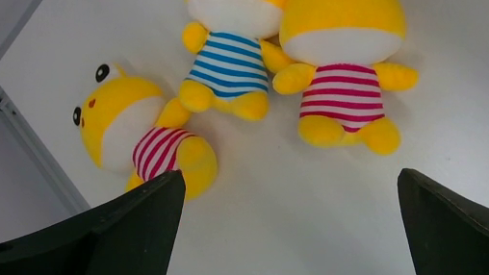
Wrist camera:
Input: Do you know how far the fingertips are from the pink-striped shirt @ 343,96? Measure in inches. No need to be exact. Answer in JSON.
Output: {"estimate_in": 9}
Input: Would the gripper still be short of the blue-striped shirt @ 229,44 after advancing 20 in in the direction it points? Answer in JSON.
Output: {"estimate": false}
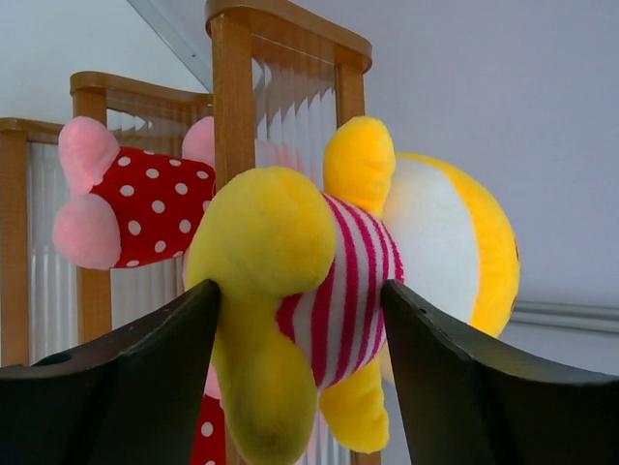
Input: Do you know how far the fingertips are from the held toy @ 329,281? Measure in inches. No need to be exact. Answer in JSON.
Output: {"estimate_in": 1}
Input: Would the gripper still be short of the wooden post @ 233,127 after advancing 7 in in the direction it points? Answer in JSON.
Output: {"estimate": false}
